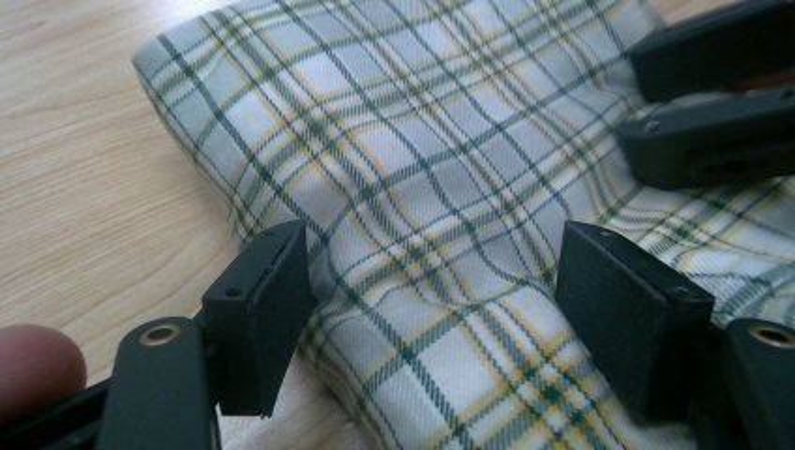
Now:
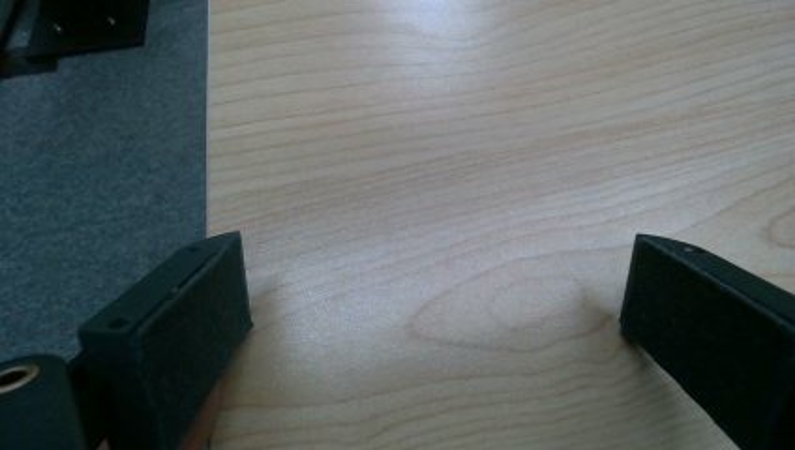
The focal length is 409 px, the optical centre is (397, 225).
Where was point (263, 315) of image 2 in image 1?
moved
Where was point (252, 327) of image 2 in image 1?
on the gripper
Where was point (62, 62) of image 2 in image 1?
out of view
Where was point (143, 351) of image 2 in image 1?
on the gripper
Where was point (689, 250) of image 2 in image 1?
on the gripper
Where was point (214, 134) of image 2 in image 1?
out of view
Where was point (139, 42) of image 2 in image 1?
out of view
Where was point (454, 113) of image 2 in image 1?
out of view
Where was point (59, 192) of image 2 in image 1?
out of view
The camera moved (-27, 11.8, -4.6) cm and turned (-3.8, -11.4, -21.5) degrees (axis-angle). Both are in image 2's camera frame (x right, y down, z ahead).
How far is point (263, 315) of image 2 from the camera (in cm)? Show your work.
Match in image 1: it moved, so can't triangulate
Depth ≈ 9.8 cm
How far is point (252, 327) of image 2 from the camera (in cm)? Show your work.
Match in image 1: it moves with the camera, so can't triangulate
Depth ≈ 9.6 cm
